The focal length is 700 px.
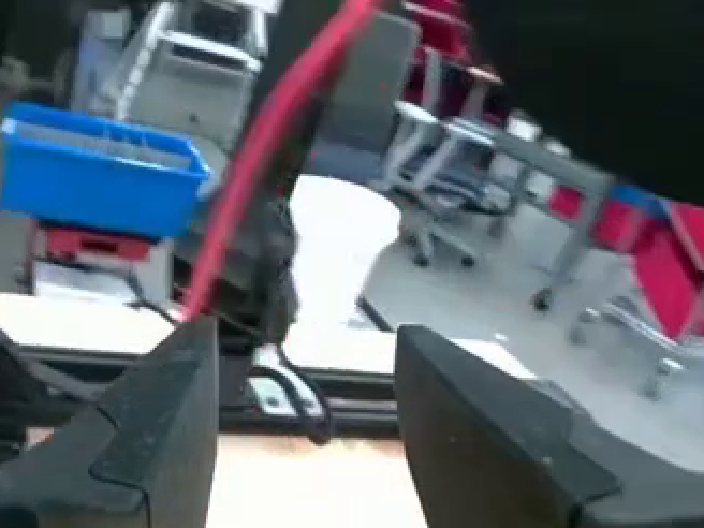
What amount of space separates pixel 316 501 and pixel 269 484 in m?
0.034

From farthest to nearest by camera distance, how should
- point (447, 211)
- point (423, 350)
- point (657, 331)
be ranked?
point (447, 211), point (657, 331), point (423, 350)

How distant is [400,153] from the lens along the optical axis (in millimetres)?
3272

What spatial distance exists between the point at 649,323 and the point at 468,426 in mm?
3291

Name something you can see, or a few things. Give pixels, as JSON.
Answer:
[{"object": "red strand", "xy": [308, 56]}]

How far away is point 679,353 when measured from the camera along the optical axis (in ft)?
9.666

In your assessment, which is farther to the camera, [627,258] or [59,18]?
[627,258]

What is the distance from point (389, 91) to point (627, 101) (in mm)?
2878

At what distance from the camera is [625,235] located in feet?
10.728

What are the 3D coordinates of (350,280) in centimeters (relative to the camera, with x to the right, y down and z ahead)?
(-1.1, 4.1, 183.4)

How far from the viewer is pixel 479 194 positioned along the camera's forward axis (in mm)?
3830

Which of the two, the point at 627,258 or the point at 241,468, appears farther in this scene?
the point at 627,258

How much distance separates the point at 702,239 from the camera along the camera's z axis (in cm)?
290.7

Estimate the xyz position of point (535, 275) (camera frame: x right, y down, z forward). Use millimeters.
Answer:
(960, 58, 3926)

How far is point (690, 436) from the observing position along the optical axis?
272.7cm

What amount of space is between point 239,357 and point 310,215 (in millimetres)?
1161

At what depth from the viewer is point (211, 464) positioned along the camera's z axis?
0.308ft

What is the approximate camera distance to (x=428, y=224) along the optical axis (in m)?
3.816
